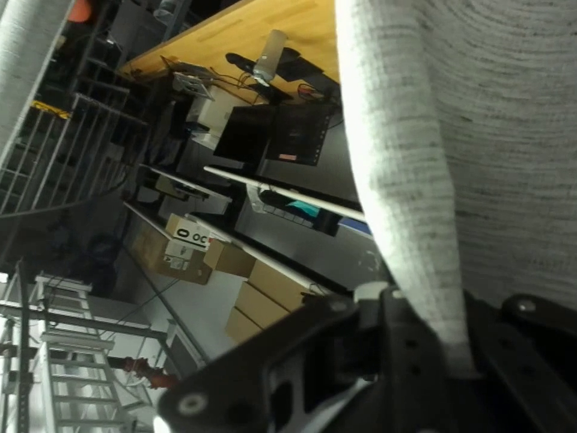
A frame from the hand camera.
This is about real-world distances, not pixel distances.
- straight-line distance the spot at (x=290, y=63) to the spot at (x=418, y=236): 7.1 ft
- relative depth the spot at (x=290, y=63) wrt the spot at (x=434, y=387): 6.8 ft
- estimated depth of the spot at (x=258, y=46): 7.1 ft
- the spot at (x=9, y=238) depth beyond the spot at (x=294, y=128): 5.6 ft
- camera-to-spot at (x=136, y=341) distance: 10.5 ft
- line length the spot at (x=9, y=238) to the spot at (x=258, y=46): 10.1 ft
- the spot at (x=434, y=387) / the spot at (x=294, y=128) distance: 7.4 ft
